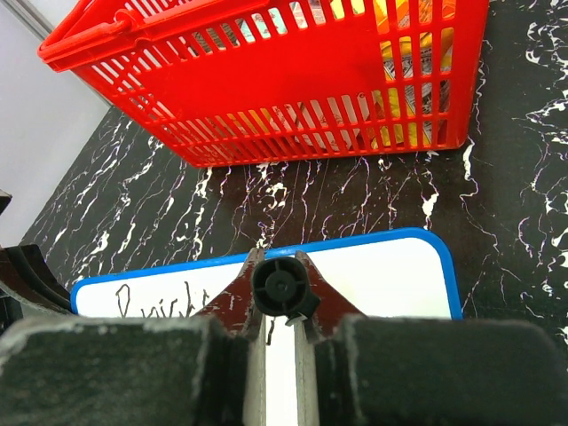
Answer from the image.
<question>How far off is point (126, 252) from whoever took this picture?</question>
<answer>~51.0 centimetres</answer>
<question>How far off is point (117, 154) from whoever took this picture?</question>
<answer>~68.0 centimetres</answer>
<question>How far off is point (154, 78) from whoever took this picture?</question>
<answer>~36.4 centimetres</answer>
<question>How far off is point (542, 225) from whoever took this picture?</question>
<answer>~30.5 centimetres</answer>
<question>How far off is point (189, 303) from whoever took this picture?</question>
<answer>~25.1 centimetres</answer>
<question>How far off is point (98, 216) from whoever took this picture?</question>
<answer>~58.8 centimetres</answer>
